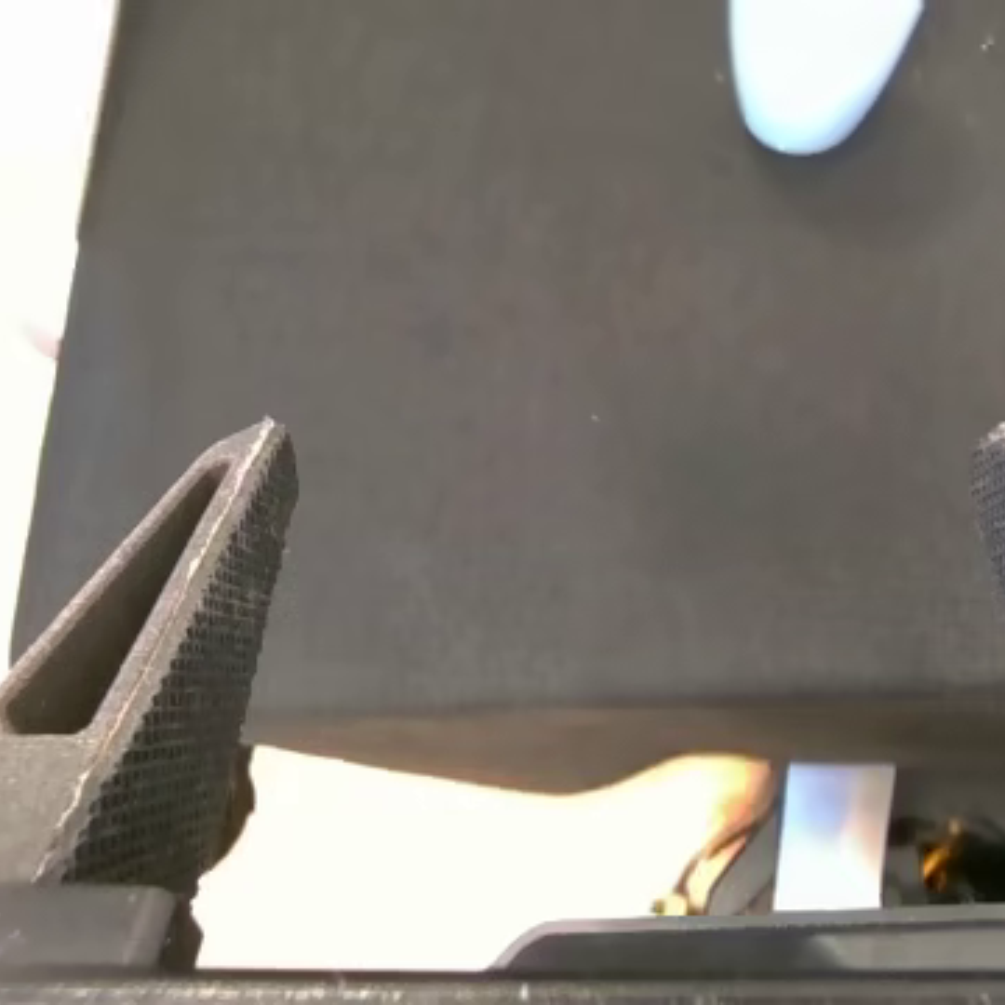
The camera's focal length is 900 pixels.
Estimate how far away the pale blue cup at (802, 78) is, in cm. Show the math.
Physical size: about 6.1 cm
Opposite edges: (732, 78), (889, 78)
Apparent size = 889 - 732 = 157 px
Depth = focal length * physical size / apparent size = 900 * 6.1 / 157 = 35.0 cm
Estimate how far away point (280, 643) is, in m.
0.349
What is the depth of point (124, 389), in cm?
39.5
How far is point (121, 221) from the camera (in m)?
0.431
